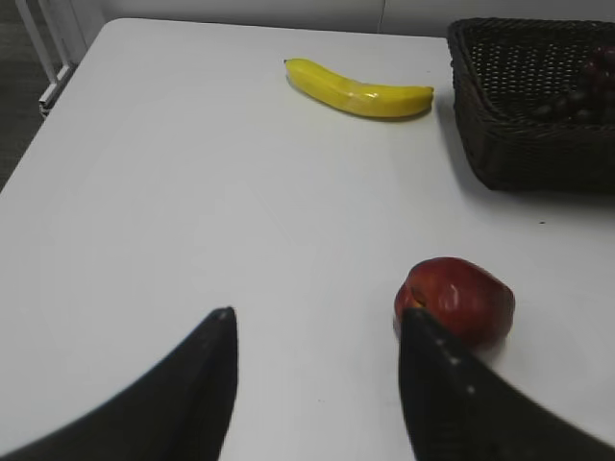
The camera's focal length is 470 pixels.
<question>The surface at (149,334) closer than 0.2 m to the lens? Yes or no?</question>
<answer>No</answer>
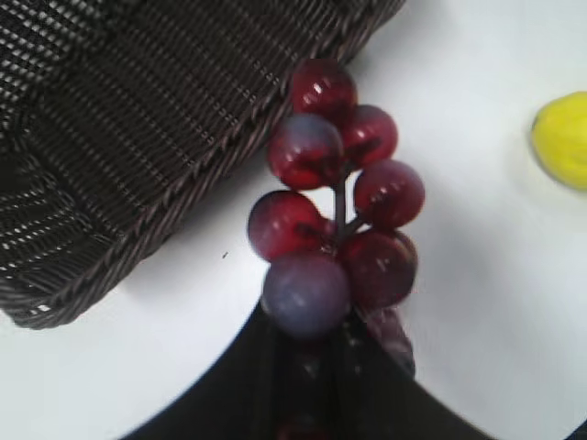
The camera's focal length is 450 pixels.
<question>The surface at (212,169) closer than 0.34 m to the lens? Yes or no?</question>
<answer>Yes</answer>
